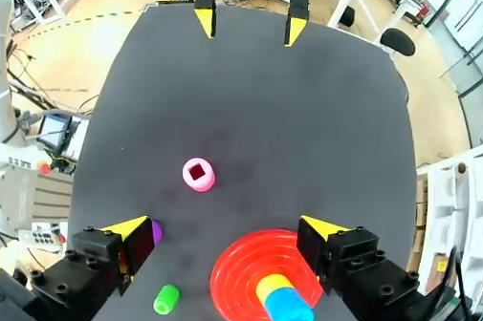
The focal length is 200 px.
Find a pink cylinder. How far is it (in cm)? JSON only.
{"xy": [198, 174], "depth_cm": 25.6}
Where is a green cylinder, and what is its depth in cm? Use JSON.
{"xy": [168, 296], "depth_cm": 21.3}
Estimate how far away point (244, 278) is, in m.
0.230
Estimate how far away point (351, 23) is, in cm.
136.4
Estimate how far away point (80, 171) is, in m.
0.280
